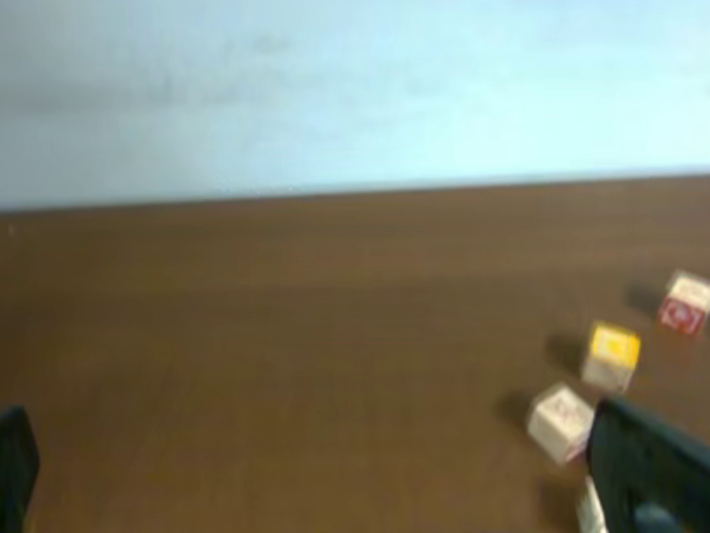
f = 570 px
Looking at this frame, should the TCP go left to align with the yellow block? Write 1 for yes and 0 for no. 0
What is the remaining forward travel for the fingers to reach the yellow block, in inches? 10.5 inches
